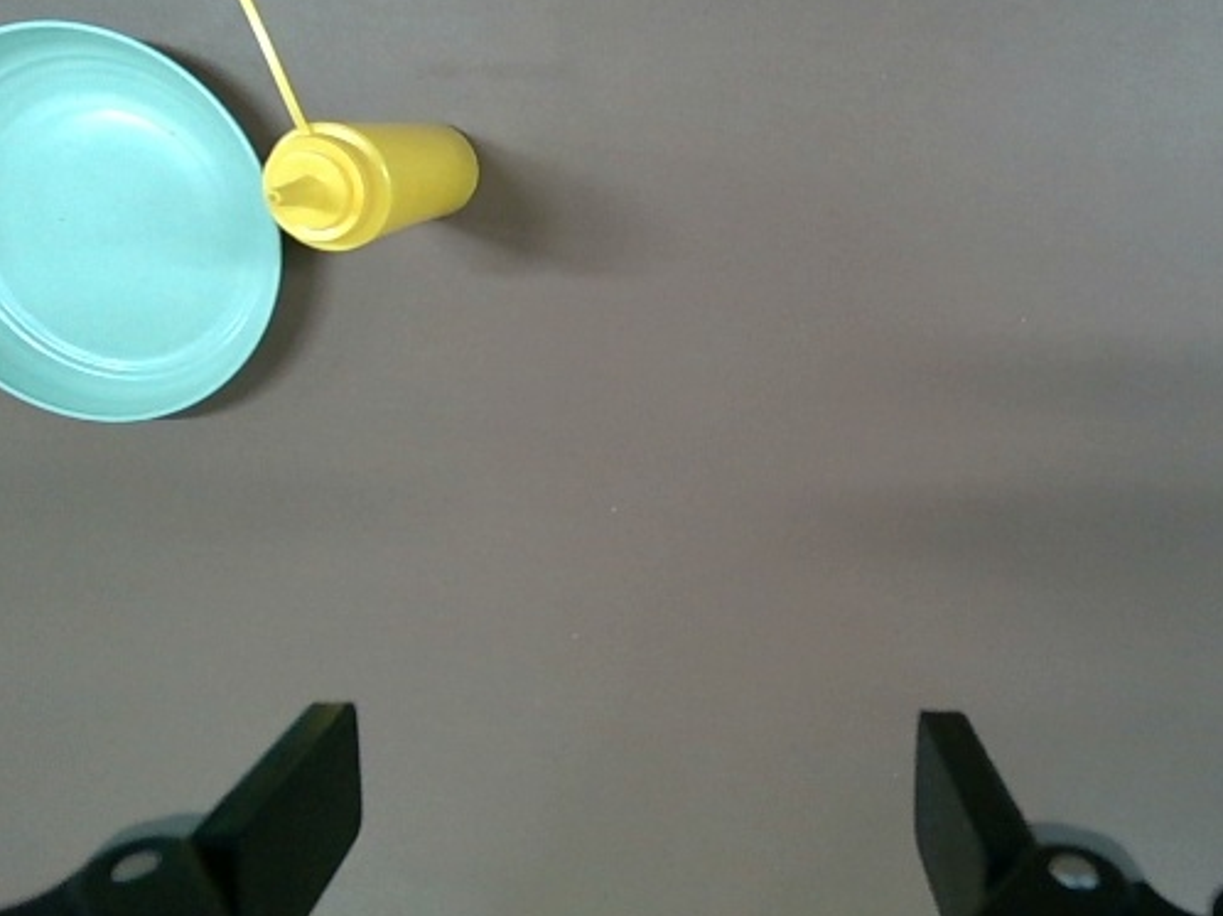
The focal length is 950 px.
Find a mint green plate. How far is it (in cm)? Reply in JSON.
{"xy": [99, 244], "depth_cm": 49.4}
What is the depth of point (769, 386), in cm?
51.0
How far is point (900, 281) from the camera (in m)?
0.494
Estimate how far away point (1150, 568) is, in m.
0.532
